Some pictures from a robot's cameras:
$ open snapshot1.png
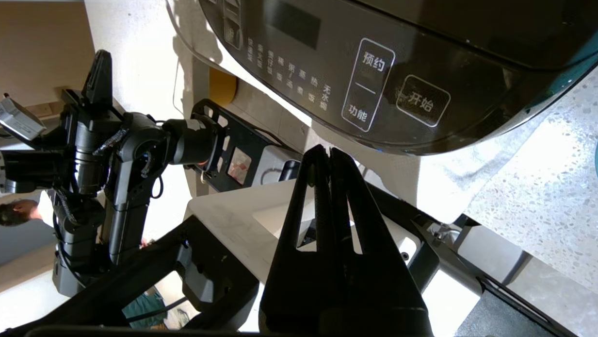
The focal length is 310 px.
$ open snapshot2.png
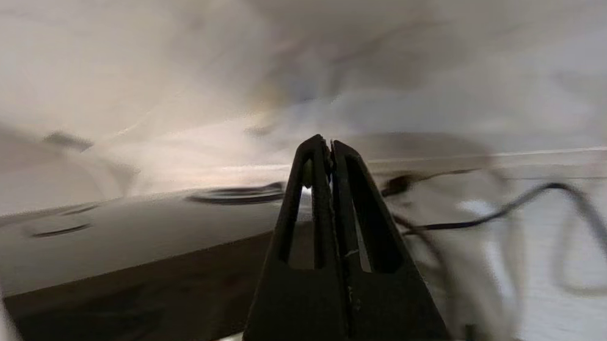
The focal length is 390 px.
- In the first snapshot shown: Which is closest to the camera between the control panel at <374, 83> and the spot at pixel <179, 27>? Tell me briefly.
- The nearer one is the control panel at <374, 83>.
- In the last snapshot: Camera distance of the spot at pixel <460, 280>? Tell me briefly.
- Maybe 0.434 metres.
